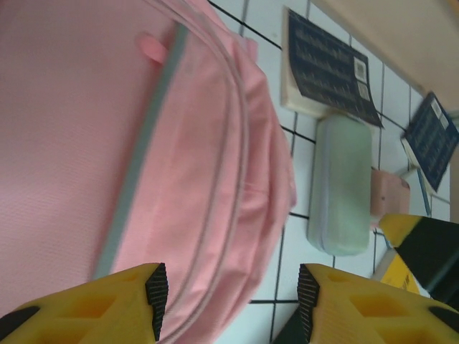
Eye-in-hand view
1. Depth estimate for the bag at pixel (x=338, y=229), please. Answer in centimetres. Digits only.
32.9
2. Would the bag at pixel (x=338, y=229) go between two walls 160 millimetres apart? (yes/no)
Yes.
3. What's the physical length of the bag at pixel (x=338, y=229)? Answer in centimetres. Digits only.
17.4
